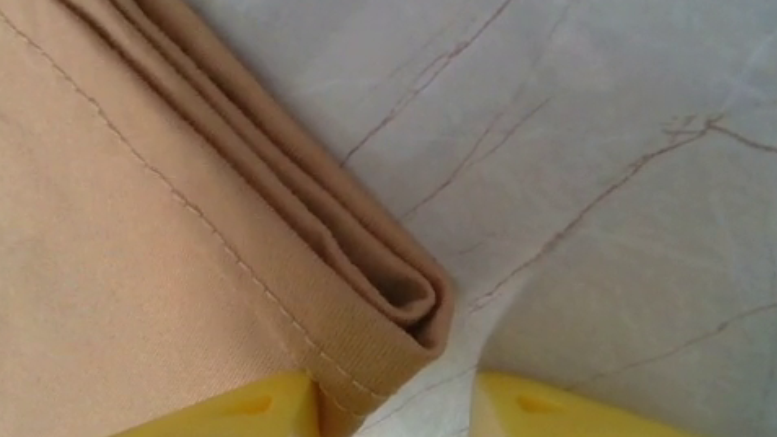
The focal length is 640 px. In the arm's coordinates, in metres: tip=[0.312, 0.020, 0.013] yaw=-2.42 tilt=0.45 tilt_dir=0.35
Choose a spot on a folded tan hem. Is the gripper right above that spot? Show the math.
Folded tan hem: pixel (67, 178)
Spot straight below the gripper: (393, 403)
Gap right in the image ≈ -0.059 m
Gap up in the image ≈ 0.027 m
Image right, in the arm's axes = (cos(yaw), sin(yaw)) = (cos(-2.42), sin(-2.42)) = (-0.751, -0.661)
Image up, in the arm's axes = (-sin(yaw), cos(yaw)) = (0.661, -0.751)
Move = gap right · image right + gap up · image up = -0.059 · (-0.751, -0.661) + 0.027 · (0.661, -0.751) = (0.062, 0.019) m
New position = tip + move = (0.312, 0.020) + (0.062, 0.019) = (0.374, 0.039) m
Length of the move = √(0.062² + 0.019²) = 0.065 m
Lined up (within 0.02 m)? 0.065 ≥ 0.02, so no
